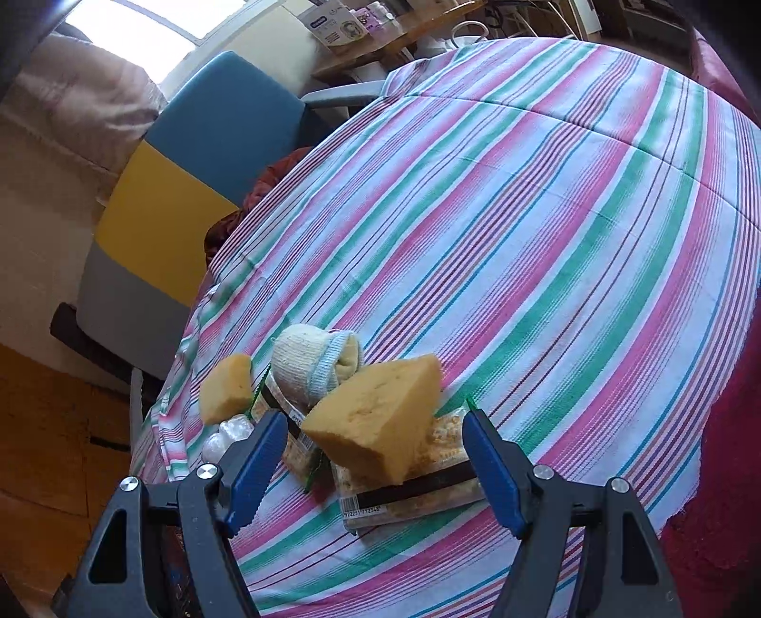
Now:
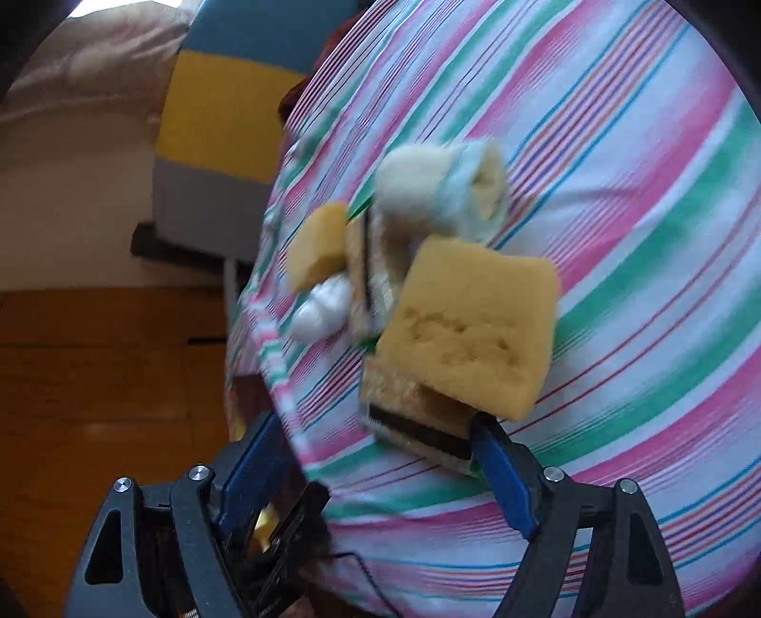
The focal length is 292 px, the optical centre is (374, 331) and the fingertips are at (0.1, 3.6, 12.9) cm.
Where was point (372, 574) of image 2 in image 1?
out of view
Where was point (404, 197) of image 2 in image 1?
[290, 371]
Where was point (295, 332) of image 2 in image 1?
[202, 455]
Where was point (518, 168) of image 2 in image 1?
[371, 349]
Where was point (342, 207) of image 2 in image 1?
[247, 359]
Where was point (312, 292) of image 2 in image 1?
[220, 426]
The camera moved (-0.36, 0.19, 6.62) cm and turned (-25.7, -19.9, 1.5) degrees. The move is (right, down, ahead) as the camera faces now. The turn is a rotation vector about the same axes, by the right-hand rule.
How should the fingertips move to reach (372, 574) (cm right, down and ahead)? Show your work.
In image 1: out of view, so can't triangulate
Estimated depth ≈ 19.8 cm
Right of the camera ≈ -0.2 cm
Down from the camera ≈ 22.3 cm
Offset = (right, down, depth) − fingertips = (-0.2, 22.3, 19.8) − (0.1, 3.6, 12.9) = (-0.3, 18.7, 6.9) cm
Between the fingers? no
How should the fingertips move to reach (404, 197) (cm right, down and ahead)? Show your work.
In image 1: (290, 371)
Lens distortion: too large to triangulate
Estimated depth ≈ 12.3 cm
Right of the camera ≈ 1.4 cm
Down from the camera ≈ -6.1 cm
Offset = (right, down, depth) − fingertips = (1.4, -6.1, 12.3) − (0.1, 3.6, 12.9) = (1.3, -9.7, -0.6) cm
Between the fingers? no
